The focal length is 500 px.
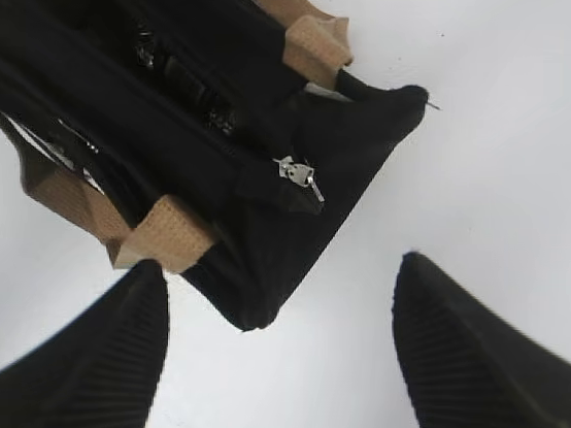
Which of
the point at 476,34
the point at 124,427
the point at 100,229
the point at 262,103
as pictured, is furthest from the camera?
the point at 476,34

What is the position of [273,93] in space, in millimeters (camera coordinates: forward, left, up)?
(229, 5, 55)

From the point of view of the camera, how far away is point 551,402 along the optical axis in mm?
66

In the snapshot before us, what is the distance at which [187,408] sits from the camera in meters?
0.38

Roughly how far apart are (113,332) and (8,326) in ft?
1.18

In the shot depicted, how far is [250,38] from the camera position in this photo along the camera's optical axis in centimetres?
23.2

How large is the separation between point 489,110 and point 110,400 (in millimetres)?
351

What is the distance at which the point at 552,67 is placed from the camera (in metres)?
0.37

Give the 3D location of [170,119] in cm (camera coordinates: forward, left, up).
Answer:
(19.8, 4.5, 3.7)

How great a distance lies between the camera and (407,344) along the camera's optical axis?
0.368 feet

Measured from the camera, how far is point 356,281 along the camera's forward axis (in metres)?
0.38

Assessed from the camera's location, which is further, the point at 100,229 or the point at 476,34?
the point at 476,34

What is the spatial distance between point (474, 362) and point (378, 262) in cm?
29.8

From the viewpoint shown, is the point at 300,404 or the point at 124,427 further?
the point at 300,404

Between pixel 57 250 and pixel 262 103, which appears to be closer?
pixel 262 103

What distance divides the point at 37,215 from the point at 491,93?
352 mm

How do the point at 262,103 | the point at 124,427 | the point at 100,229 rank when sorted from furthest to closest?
the point at 100,229, the point at 262,103, the point at 124,427

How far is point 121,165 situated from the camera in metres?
0.22

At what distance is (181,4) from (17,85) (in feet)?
0.26

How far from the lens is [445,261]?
1.221 ft

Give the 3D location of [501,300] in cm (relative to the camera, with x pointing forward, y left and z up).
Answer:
(37.0, -15.6, -6.2)

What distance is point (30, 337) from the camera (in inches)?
15.40

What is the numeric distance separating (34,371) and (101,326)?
0.55 inches
